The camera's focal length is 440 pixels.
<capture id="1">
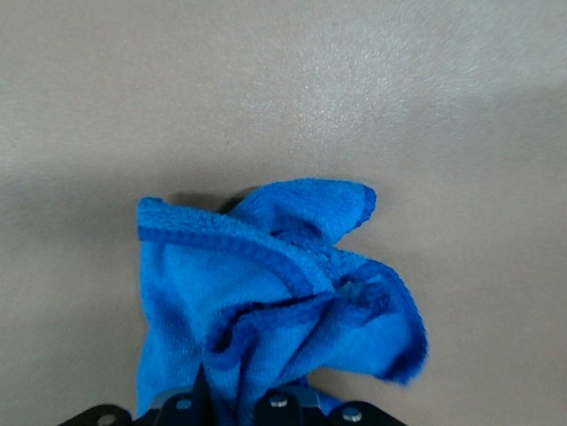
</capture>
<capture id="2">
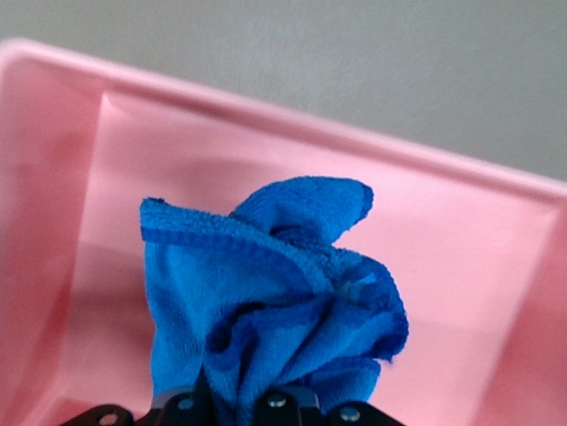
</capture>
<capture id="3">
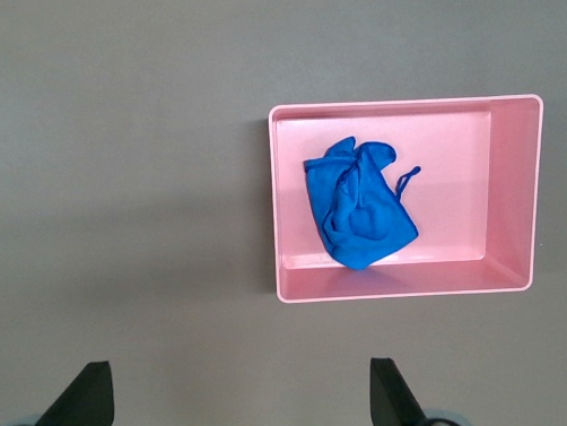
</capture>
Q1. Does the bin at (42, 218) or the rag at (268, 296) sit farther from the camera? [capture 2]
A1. the bin

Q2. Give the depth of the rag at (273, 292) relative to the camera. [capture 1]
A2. 0.13 m

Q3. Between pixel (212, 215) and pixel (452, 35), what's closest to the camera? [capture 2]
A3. pixel (212, 215)

